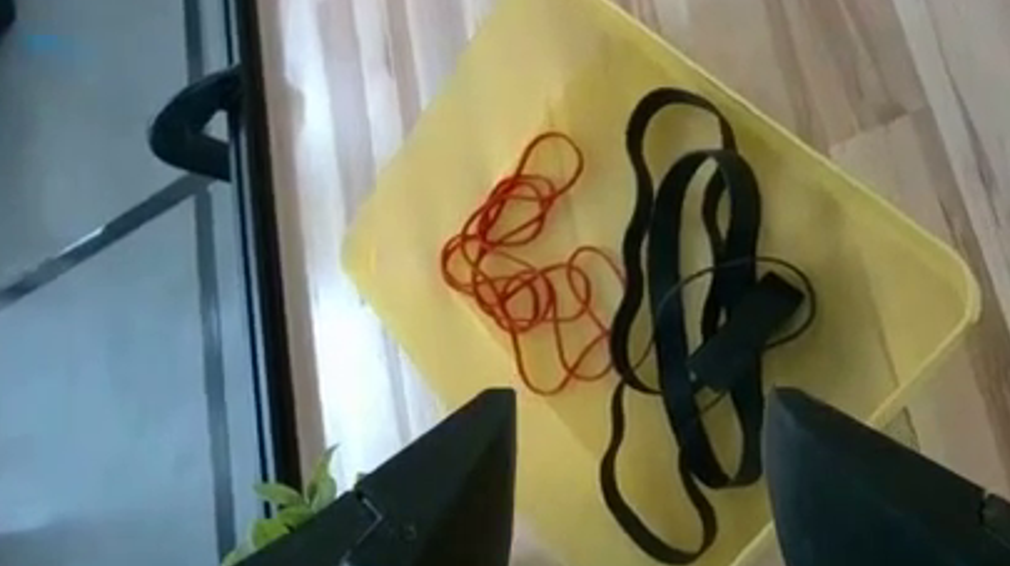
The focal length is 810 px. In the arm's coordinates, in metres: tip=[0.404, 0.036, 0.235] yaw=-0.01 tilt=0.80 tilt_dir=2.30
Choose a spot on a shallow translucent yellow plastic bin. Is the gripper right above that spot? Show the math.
Shallow translucent yellow plastic bin: at (562, 61)
Where the gripper would land: (974, 449)
Offset right in the picture ≈ -0.178 m
Offset up in the picture ≈ 0.203 m
Picture right, in the arm's axes = (cos(yaw), sin(yaw)) = (cos(-0.01), sin(-0.01)) = (1.000, -0.010)
Picture up, in the arm's axes = (-sin(yaw), cos(yaw)) = (0.010, 1.000)
Move = offset right · picture right + offset up · picture up = -0.178 · (1.000, -0.010) + 0.203 · (0.010, 1.000) = (-0.176, 0.205) m
New position = tip + move = (0.404, 0.036) + (-0.176, 0.205) = (0.228, 0.241) m
Distance to move = √((-0.176)² + 0.205²) = 0.270 m
Lined up (within 0.02 m)? 0.270 ≥ 0.02, so no
